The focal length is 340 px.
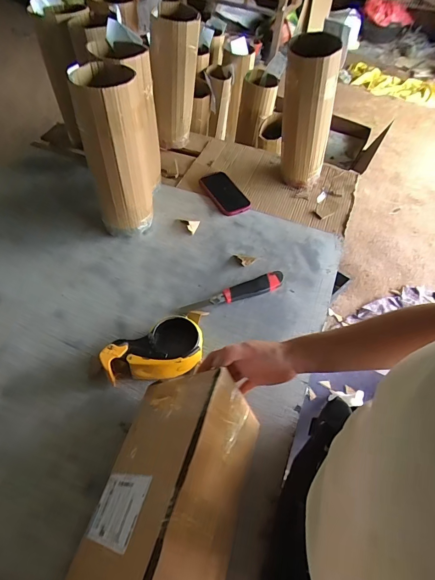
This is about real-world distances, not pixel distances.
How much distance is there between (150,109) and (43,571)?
0.786m

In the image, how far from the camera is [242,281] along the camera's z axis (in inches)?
28.26

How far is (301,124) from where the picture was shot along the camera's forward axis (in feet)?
2.649

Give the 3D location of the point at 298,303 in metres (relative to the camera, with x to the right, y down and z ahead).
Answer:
(0.166, 0.028, 0.699)

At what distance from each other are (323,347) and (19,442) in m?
0.485

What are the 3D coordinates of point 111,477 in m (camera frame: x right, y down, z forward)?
(-0.147, 0.260, 0.473)

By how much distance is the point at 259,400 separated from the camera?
577mm

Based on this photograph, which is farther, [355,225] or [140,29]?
[355,225]

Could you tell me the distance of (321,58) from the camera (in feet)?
1.960

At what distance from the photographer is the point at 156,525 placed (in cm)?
33.7

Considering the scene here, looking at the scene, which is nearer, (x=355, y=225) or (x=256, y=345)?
(x=256, y=345)

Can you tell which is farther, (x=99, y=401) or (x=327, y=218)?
(x=327, y=218)

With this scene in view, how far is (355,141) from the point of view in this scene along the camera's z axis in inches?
59.72

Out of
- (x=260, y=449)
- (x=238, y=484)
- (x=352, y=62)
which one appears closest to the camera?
(x=238, y=484)

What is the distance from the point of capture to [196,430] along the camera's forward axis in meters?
0.376

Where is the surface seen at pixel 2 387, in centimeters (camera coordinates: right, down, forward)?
(-36.9, 16.6, 58.5)

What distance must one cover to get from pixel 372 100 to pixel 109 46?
87.50 inches

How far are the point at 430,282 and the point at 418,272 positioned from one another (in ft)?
0.240

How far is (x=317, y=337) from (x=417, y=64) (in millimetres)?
2646

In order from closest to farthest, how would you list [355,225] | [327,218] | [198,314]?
1. [198,314]
2. [327,218]
3. [355,225]

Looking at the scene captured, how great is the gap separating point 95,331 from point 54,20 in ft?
2.112

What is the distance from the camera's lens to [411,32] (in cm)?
204.3

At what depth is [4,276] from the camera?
722 mm
